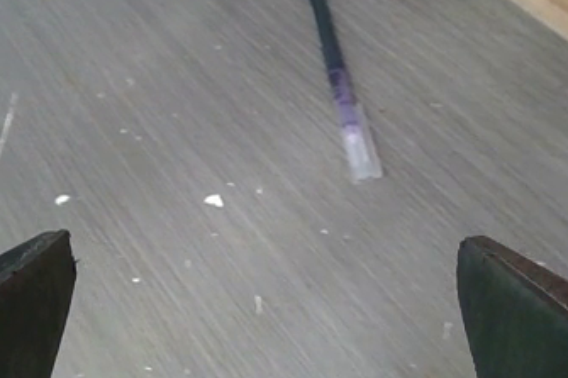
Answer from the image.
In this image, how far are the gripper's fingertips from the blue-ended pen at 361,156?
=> 198 millimeters
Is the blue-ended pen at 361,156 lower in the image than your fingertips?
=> no
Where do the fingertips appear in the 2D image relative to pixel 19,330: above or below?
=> above
